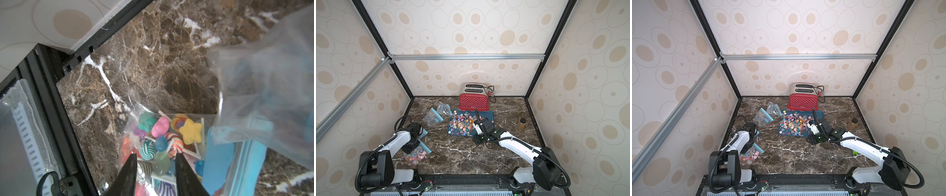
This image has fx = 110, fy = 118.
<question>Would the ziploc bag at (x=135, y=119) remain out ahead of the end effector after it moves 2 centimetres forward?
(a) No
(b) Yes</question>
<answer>b</answer>
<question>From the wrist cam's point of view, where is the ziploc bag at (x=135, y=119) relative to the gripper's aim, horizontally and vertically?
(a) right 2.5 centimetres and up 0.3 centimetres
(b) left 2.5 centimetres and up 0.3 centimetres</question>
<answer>b</answer>
